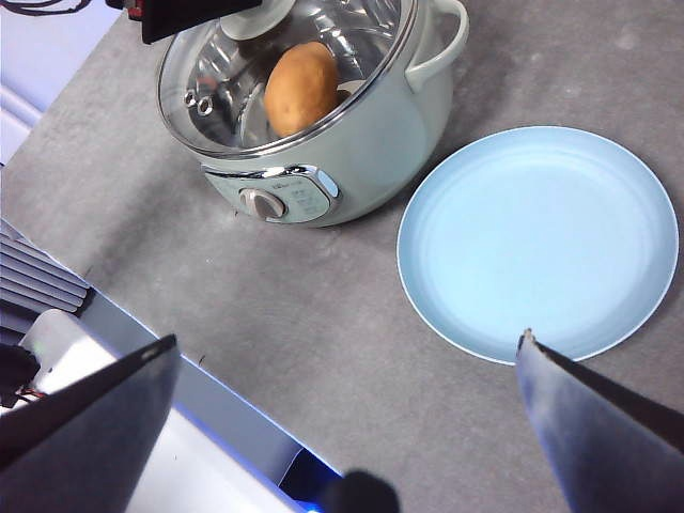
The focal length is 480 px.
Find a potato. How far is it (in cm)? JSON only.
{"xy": [300, 95], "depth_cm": 41.6}
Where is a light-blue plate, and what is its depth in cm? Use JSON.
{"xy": [542, 229], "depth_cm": 38.6}
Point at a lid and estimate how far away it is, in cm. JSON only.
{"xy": [215, 75], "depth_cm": 45.5}
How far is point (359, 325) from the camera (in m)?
0.419
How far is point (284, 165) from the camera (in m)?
0.364
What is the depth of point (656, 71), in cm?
40.8
